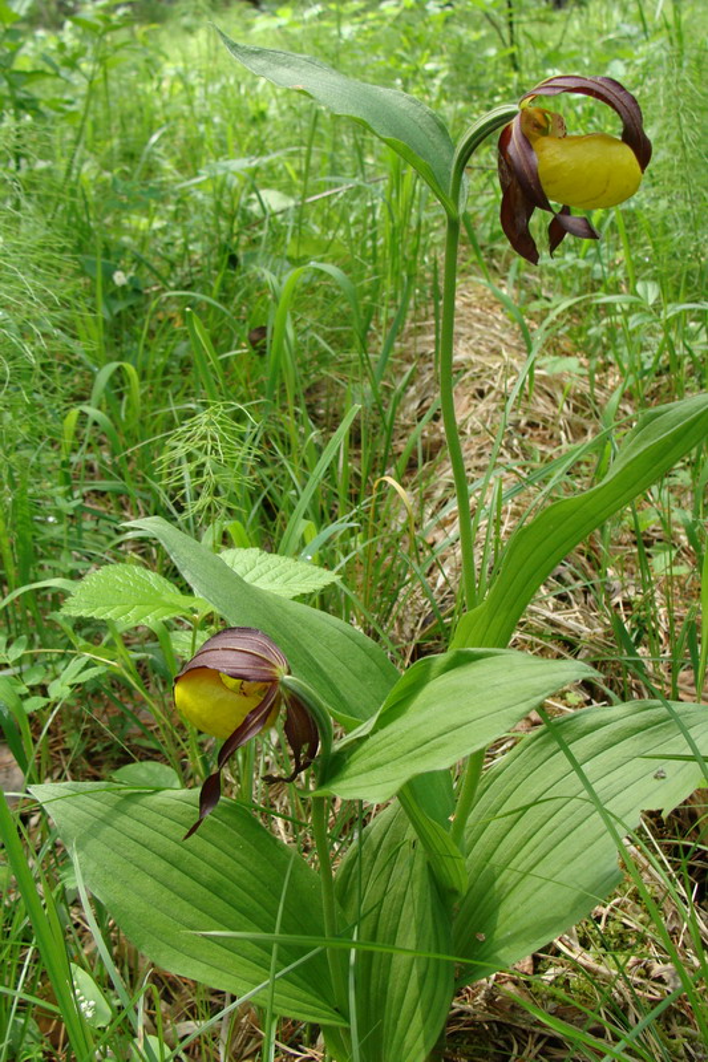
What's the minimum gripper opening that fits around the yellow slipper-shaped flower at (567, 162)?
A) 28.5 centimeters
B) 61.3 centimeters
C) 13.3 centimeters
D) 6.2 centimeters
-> D
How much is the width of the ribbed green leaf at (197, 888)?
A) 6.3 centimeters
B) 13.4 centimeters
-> A
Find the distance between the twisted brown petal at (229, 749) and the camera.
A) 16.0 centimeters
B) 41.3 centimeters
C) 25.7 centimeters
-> B
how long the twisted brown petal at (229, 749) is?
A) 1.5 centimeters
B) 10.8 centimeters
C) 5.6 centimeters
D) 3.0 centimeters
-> C
